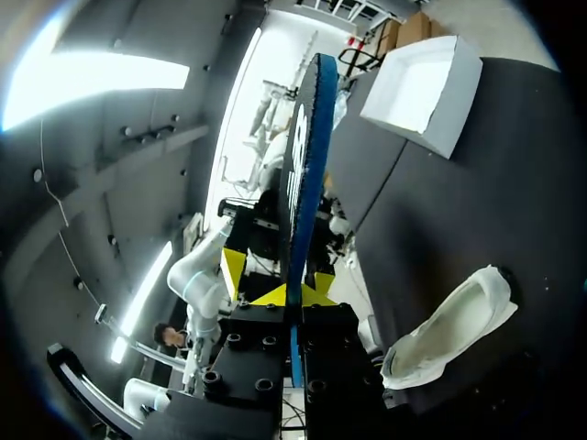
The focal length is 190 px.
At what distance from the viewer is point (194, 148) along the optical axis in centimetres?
434.9

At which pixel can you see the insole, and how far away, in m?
(307, 137), 0.060 m

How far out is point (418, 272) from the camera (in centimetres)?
33.2

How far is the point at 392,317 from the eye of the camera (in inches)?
14.01

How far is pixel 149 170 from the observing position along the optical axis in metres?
2.897

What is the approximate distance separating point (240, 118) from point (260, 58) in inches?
64.73

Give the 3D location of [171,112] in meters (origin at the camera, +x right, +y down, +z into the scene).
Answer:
(-2.417, -2.024, 2.819)

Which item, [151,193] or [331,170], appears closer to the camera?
[331,170]

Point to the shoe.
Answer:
(450,330)

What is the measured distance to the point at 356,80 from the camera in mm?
1032

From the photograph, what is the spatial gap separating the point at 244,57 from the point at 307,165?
503.2 centimetres

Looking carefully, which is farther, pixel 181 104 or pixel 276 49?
pixel 276 49

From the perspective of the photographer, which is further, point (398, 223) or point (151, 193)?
point (151, 193)

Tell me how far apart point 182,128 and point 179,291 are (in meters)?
4.113

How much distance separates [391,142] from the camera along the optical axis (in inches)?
21.66

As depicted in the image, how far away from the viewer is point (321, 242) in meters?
0.209

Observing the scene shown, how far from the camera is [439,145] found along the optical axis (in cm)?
29.3

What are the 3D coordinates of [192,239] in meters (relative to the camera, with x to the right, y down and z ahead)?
(-2.709, 0.622, 4.591)

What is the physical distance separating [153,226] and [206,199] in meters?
1.925
